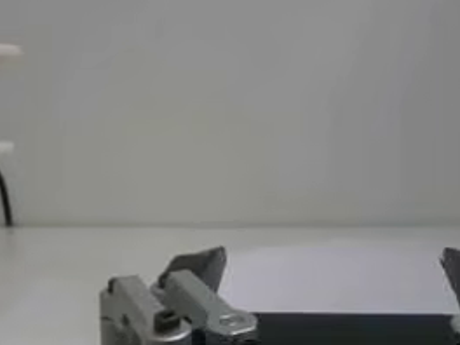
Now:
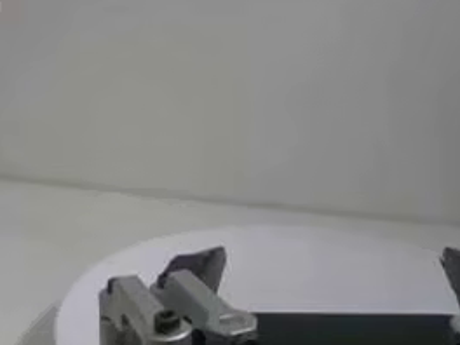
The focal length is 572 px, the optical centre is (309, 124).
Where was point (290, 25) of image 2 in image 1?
[316, 38]
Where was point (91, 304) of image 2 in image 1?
hidden
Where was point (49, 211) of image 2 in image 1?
[99, 252]
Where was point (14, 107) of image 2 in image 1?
[58, 153]
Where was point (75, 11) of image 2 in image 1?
[105, 52]
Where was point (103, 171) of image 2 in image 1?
[149, 207]
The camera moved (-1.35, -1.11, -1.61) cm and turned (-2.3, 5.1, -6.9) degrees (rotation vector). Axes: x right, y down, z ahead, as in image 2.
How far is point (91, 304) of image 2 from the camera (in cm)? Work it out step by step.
Match in image 1: hidden, so can't triangulate
Depth ≈ 34.2 cm
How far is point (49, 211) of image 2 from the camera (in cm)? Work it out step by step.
Match in image 1: (99, 252)
Lens distortion: small
Corrected for the turn = (99, 252) rotated by (2.3, -5.1, 6.9) degrees = (28, 203)
Disparity in x = 28 - 49 = -21 px
Pixels from centre = 28 - 309 = -281 px
Depth = (focal length × move right - pixels from centre × move ahead) / disparity = (572 × (-1.35) - (-281) × (-1.61)) / (-21) = (-772.2 - 452.41) / (-21) = -1224.61 / (-21) = 58.3 cm
